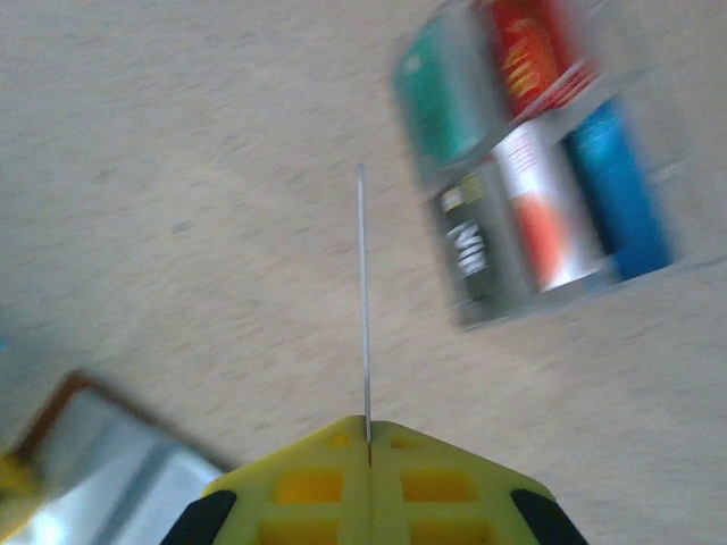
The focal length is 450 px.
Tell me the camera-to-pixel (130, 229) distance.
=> ~0.288 m
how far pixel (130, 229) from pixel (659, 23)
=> ~0.422 m
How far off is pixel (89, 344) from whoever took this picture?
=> ~0.270 m
